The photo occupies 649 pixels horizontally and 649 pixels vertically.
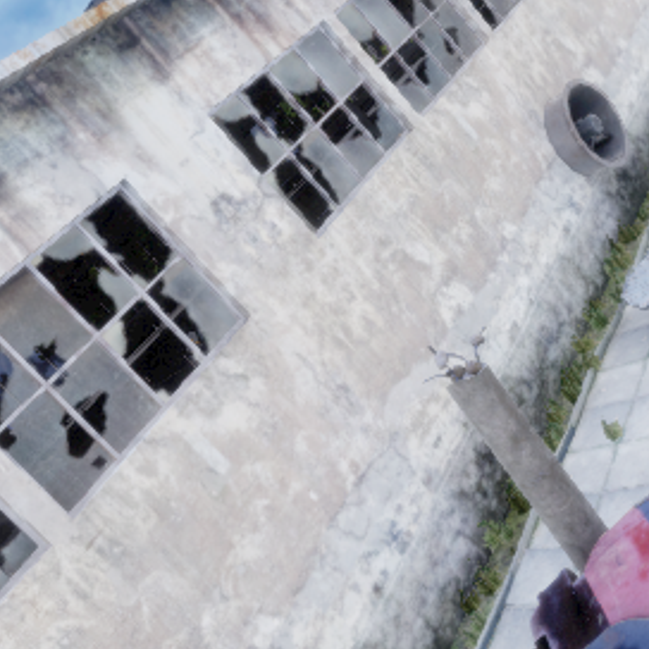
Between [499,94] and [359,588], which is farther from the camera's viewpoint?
[499,94]

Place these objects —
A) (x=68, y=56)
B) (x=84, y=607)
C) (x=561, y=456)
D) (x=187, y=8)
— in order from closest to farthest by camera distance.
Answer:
(x=84, y=607)
(x=68, y=56)
(x=187, y=8)
(x=561, y=456)

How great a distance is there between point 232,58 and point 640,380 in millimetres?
8637

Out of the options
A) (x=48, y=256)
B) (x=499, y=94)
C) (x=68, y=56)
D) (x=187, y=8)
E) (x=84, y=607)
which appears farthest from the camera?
(x=48, y=256)

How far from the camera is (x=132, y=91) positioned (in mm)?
10871

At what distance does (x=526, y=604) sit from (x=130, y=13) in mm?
10309

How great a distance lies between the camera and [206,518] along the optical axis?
9710mm

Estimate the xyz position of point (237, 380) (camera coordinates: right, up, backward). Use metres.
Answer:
(-1.23, -0.74, -10.55)

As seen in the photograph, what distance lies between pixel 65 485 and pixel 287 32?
10656 mm

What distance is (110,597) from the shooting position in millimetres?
8750

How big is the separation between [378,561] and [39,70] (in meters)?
8.32

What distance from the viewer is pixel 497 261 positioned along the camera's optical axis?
14700mm

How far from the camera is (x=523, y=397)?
13970mm

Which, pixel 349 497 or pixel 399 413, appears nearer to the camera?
pixel 349 497

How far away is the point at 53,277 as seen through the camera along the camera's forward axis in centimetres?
2537

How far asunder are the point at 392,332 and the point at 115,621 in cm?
608

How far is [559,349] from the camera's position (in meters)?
15.0

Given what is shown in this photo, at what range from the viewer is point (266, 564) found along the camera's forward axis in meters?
10.0

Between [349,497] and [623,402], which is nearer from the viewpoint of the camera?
[349,497]

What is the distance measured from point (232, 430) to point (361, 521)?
93.3 inches

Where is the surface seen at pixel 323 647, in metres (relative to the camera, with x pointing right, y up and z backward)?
(-0.05, -4.15, -10.19)

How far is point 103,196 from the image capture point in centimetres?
1029

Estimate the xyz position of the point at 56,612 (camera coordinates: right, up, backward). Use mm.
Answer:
(-2949, -3107, -8367)
